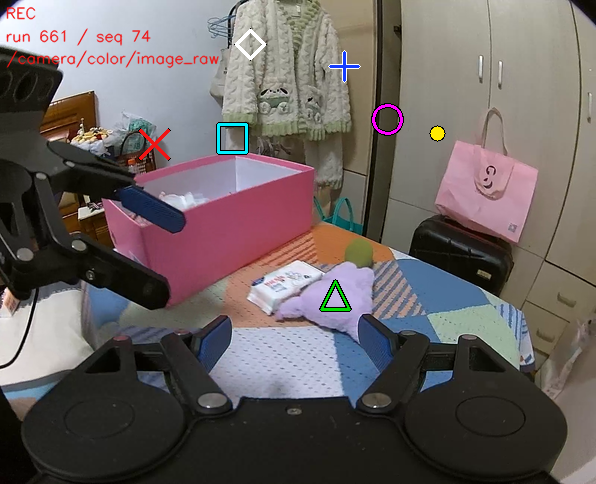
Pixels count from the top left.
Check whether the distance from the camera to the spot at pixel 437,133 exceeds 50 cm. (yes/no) yes
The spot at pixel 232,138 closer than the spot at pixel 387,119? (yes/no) yes
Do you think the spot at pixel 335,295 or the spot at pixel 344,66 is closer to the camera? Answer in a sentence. Of the spot at pixel 335,295 and the spot at pixel 344,66, the shallower in depth is the spot at pixel 335,295.
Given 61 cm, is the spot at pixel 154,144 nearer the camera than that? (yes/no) no
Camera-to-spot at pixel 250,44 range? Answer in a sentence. From the viewpoint of this photo, the spot at pixel 250,44 is 76.7 cm away.
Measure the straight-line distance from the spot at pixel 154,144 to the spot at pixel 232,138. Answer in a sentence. The spot at pixel 154,144 and the spot at pixel 232,138 sit about 60.6 cm from each other.
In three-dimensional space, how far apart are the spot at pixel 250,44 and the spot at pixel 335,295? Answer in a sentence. A string stretched from the spot at pixel 250,44 to the spot at pixel 335,295 would measure 96.1 cm.
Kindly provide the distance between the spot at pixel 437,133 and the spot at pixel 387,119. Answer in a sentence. The Euclidean distance from the spot at pixel 437,133 to the spot at pixel 387,119 measures 37.5 cm.
